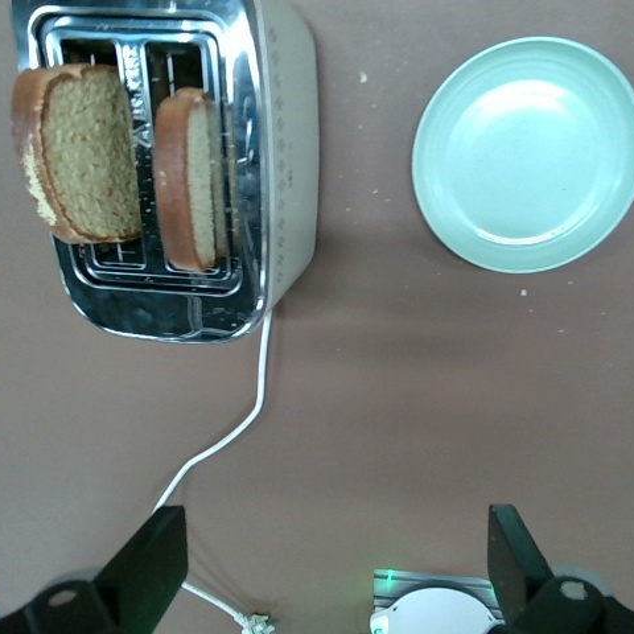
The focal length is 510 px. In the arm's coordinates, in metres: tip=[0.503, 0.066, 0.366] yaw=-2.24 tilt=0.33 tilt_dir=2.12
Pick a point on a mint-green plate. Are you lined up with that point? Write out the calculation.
Mint-green plate: at (530, 157)
Going straight down, the gripper lands at: (404, 240)
Gap right in the picture ~ 0.114 m
Gap up in the picture ~ 0.077 m
Picture right, in the arm's axes = (cos(yaw), sin(yaw)) = (cos(-2.24), sin(-2.24)) = (-0.620, -0.784)
Picture up, in the arm's axes = (-sin(yaw), cos(yaw)) = (0.784, -0.620)
Move = gap right * picture right + gap up * picture up = 0.114 * (-0.620, -0.784) + 0.077 * (0.784, -0.620) = (-0.010, -0.137) m
New position = tip + move = (0.503, 0.066) + (-0.010, -0.137) = (0.493, -0.071) m
Distance to move = sqrt((-0.010)**2 + (-0.137)**2) = 0.137 m
Lined up (within 0.02 m)? 0.137 >= 0.02, so no
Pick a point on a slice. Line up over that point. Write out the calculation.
Slice: at (71, 122)
Going straight down, the gripper lands at: (404, 240)
Gap right in the picture ~ -0.180 m
Gap up in the picture ~ 0.118 m
Picture right, in the arm's axes = (cos(yaw), sin(yaw)) = (cos(-2.24), sin(-2.24)) = (-0.620, -0.784)
Picture up, in the arm's axes = (-sin(yaw), cos(yaw)) = (0.784, -0.620)
Move = gap right * picture right + gap up * picture up = -0.180 * (-0.620, -0.784) + 0.118 * (0.784, -0.620) = (0.204, 0.068) m
New position = tip + move = (0.503, 0.066) + (0.204, 0.068) = (0.707, 0.134) m
Distance to move = sqrt(0.204**2 + 0.068**2) = 0.215 m
Already lined up (within 0.02 m)? 0.215 >= 0.02, so no
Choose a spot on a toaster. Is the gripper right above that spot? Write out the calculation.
Toaster: at (245, 52)
Going straight down, the gripper lands at: (404, 240)
Gap right in the picture ~ -0.084 m
Gap up in the picture ~ 0.153 m
Picture right, in the arm's axes = (cos(yaw), sin(yaw)) = (cos(-2.24), sin(-2.24)) = (-0.620, -0.784)
Picture up, in the arm's axes = (-sin(yaw), cos(yaw)) = (0.784, -0.620)
Move = gap right * picture right + gap up * picture up = -0.084 * (-0.620, -0.784) + 0.153 * (0.784, -0.620) = (0.172, -0.029) m
New position = tip + move = (0.503, 0.066) + (0.172, -0.029) = (0.675, 0.037) m
Distance to move = sqrt(0.172**2 + (-0.029)**2) = 0.174 m
Lined up (within 0.02 m)? 0.174 >= 0.02, so no
